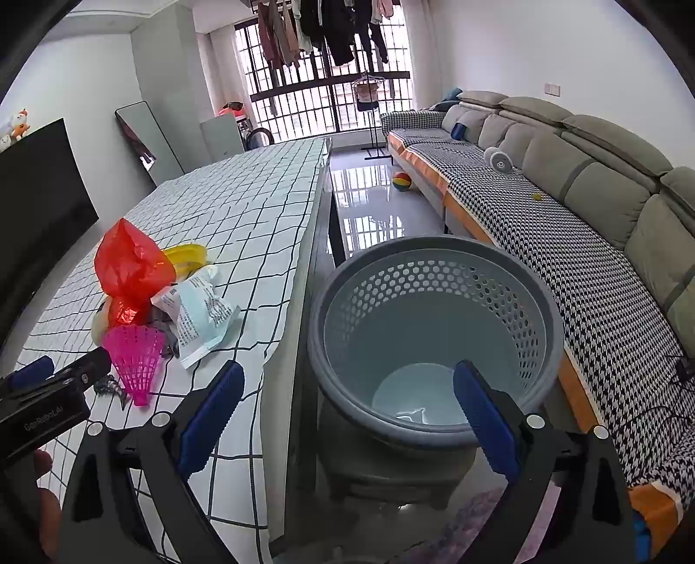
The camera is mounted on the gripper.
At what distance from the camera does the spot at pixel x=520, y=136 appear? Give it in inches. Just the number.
45.7
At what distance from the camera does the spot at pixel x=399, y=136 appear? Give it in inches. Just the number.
76.7
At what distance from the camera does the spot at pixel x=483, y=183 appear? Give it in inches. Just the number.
41.0
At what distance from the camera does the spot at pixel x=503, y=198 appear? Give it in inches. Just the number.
36.3
